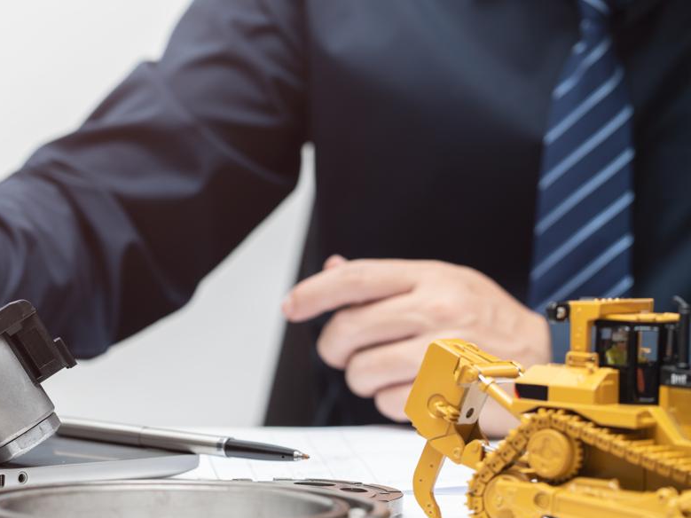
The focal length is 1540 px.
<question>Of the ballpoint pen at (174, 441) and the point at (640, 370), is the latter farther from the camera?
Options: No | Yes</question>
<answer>No</answer>
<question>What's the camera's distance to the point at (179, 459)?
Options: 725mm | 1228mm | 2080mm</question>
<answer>725mm</answer>
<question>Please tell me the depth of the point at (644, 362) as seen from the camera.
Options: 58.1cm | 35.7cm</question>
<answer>58.1cm</answer>
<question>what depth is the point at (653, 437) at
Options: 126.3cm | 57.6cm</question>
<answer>57.6cm</answer>
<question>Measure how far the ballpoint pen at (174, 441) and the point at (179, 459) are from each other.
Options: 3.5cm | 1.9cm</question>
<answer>1.9cm</answer>
